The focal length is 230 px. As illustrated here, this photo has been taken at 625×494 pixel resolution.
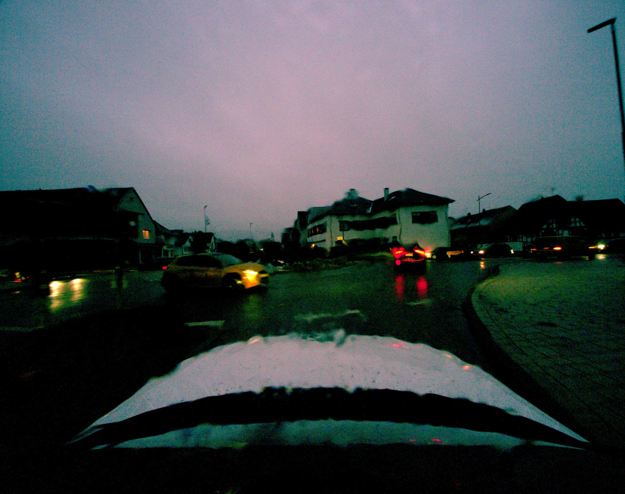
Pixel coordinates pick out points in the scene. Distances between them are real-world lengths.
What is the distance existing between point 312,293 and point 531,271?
899 centimetres

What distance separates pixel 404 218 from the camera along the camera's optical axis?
1295 inches

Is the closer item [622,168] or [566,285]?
[566,285]

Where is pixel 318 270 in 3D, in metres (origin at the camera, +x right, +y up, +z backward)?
(0.13, -1.45, -14.08)

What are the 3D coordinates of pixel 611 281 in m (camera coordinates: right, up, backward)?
(8.18, -0.99, -6.50)

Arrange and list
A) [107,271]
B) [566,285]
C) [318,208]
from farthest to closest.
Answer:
[318,208] → [566,285] → [107,271]

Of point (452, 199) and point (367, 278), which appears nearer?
point (367, 278)

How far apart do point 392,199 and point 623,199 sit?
28709mm

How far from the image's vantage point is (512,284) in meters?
6.86

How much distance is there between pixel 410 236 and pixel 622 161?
84.5ft

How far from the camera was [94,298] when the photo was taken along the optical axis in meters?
8.16

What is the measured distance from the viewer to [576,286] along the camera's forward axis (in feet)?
20.1

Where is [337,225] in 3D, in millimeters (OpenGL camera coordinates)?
(3436, 3210, -38781)

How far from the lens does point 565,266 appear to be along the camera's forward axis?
9918 mm

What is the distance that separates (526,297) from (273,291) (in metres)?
6.98

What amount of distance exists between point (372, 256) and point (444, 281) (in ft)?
81.5

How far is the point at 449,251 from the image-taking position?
72.8ft

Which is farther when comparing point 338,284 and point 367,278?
point 367,278

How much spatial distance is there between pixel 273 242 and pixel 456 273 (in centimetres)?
1333

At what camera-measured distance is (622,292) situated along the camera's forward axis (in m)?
5.35

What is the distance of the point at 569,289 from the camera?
232 inches

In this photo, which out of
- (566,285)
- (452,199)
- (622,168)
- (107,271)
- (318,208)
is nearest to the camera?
(107,271)

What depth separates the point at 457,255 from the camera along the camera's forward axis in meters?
21.9
